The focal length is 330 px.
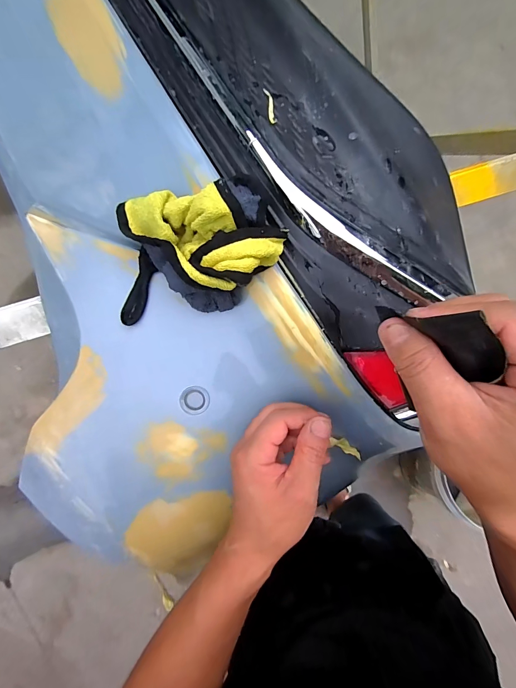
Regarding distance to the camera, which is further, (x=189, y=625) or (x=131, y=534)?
(x=131, y=534)

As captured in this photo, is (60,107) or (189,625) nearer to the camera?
(189,625)

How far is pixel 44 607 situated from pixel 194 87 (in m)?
1.61

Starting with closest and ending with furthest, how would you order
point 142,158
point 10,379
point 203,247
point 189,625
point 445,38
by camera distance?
point 203,247, point 189,625, point 142,158, point 10,379, point 445,38

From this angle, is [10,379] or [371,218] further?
[10,379]

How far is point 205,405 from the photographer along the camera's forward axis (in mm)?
291

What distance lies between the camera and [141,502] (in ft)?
0.97

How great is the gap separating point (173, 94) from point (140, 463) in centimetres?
32.1

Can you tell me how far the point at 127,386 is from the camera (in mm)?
284

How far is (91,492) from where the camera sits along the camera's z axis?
0.29 metres

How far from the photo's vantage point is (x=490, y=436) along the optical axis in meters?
0.15

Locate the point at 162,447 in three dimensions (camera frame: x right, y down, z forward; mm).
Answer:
(-84, 91, 291)

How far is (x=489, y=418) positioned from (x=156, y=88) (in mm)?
336

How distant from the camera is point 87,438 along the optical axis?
0.28 metres

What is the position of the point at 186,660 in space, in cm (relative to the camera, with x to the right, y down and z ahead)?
(-5.3, 23.4, 24.5)

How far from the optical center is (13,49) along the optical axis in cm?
33.6

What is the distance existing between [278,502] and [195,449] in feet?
0.31

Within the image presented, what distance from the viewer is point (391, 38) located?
5.702ft

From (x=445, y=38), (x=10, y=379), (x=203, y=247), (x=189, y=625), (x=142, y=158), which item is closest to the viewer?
(x=203, y=247)

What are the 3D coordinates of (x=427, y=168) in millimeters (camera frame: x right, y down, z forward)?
(174, -180, 339)

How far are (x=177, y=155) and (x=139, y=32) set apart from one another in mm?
132

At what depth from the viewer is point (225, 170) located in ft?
0.91

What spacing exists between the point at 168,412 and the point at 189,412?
0.02 metres
